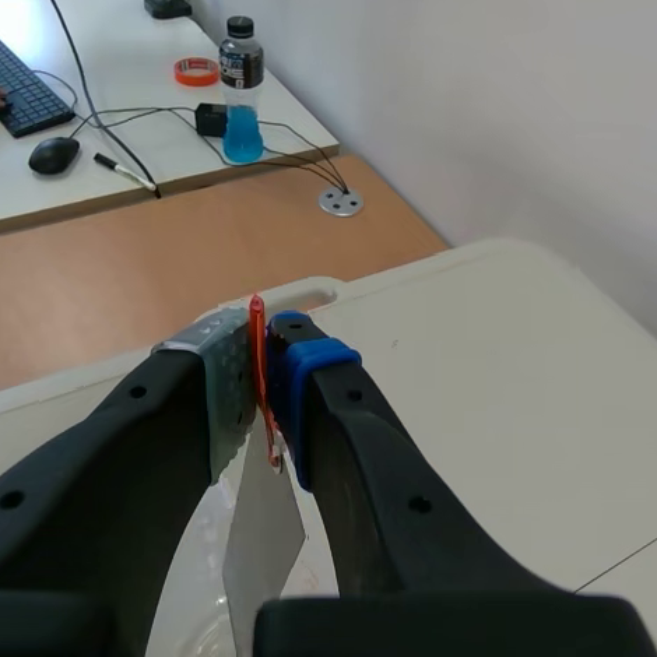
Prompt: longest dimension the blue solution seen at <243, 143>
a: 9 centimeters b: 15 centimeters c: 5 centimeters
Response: a

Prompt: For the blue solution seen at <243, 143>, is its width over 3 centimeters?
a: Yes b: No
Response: a

